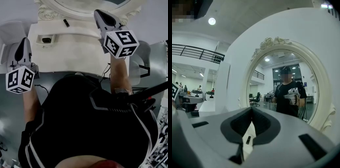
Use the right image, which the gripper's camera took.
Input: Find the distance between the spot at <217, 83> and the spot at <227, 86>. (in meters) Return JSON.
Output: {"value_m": 0.220}
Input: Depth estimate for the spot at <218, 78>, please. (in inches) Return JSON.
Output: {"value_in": 35.4}
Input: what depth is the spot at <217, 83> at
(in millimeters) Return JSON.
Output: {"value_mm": 875}
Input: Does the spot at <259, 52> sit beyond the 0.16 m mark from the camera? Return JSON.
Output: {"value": true}
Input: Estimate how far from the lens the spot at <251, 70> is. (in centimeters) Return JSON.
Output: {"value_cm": 39.2}
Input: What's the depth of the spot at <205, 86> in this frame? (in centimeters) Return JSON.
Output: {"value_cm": 192.8}
